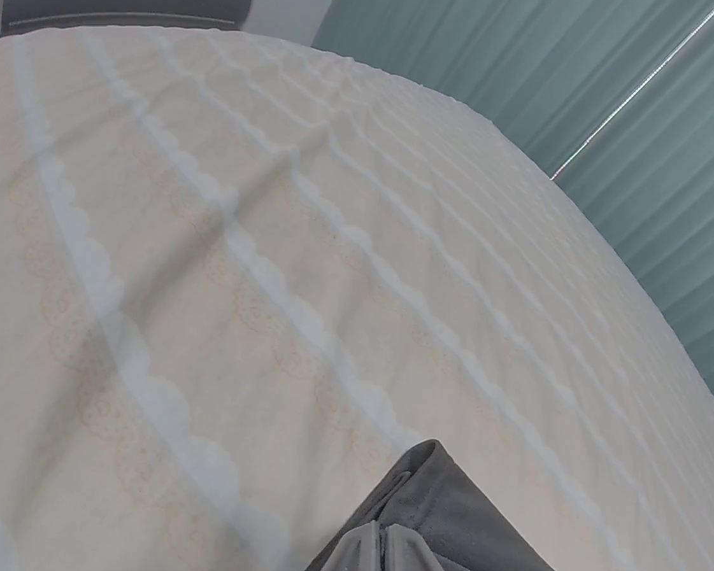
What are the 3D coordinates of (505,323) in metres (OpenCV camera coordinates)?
(0.118, 0.027, 0.248)

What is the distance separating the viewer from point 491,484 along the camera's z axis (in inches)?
5.63

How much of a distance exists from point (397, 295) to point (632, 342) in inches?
18.88

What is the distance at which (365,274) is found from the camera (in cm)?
20.7

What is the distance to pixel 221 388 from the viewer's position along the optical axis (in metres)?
0.122

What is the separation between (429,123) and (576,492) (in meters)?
0.601

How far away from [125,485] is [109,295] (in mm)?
77

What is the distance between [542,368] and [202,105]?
356 mm

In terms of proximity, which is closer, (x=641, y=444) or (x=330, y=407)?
(x=330, y=407)

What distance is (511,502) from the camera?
0.460 feet

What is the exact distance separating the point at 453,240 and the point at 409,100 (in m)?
0.482

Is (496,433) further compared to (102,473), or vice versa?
(496,433)

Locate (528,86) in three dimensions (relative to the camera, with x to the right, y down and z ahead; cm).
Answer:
(72.7, -92.3, 129.8)

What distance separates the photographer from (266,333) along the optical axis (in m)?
0.148

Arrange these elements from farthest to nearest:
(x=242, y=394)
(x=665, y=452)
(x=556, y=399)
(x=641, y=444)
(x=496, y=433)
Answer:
(x=665, y=452), (x=641, y=444), (x=556, y=399), (x=496, y=433), (x=242, y=394)

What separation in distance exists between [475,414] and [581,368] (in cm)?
18.0

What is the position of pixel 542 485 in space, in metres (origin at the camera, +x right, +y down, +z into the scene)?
(0.113, 0.117, 0.157)

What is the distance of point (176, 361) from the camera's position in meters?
0.120

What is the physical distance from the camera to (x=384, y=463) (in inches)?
5.06

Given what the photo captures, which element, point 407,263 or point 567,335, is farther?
point 567,335

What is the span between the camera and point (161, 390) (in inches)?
4.34

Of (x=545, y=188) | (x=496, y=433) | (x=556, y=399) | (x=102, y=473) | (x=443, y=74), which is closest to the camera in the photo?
(x=102, y=473)

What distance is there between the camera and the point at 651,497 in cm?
20.2
